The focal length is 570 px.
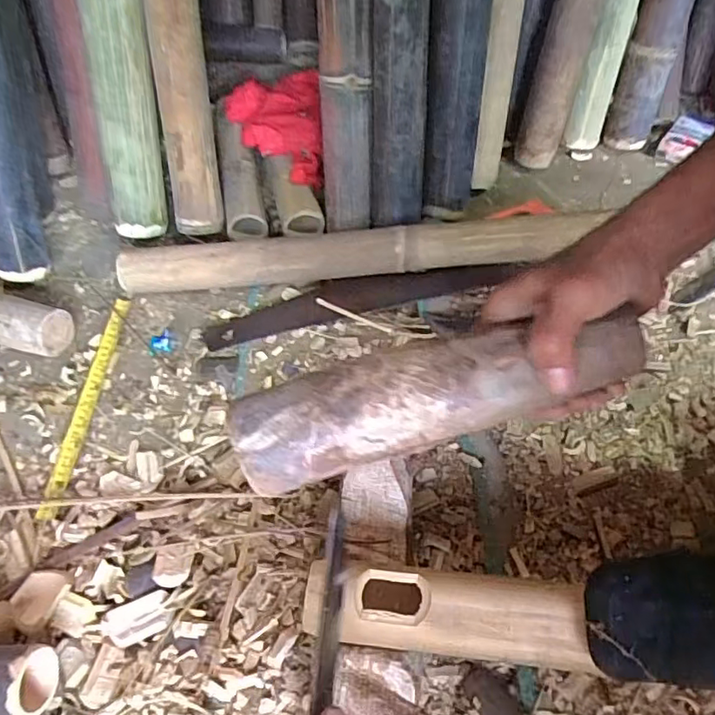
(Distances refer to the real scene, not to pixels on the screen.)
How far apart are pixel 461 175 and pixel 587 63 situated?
0.24 m

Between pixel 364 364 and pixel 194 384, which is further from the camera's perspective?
pixel 194 384

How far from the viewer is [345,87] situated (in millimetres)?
687

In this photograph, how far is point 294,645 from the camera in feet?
1.64

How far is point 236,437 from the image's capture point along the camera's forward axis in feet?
1.06

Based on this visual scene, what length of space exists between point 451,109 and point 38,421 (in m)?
0.62

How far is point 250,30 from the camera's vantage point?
3.454 feet

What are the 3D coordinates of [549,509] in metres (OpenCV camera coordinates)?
(0.195, 0.155, 0.563)

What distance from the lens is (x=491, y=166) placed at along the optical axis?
0.85 m

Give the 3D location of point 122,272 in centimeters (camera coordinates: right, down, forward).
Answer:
(-29.2, -10.4, 73.7)

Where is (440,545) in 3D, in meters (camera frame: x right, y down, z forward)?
(0.083, 0.187, 0.551)

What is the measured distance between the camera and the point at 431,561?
54.4cm

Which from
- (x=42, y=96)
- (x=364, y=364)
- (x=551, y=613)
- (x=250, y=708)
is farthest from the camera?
(x=42, y=96)

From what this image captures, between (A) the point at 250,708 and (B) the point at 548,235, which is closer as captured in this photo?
(A) the point at 250,708

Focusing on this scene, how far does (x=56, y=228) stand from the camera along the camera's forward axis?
0.84 m

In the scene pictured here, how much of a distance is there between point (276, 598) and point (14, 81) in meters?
0.67

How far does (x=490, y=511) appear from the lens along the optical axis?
0.56 metres

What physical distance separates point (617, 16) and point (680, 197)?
1.920 ft

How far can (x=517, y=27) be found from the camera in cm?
74.0

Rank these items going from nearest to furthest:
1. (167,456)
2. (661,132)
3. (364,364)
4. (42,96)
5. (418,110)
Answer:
(364,364) → (167,456) → (418,110) → (42,96) → (661,132)

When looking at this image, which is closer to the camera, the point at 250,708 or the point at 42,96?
the point at 250,708

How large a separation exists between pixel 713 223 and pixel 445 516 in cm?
35.6

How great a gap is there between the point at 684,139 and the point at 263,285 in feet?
2.13
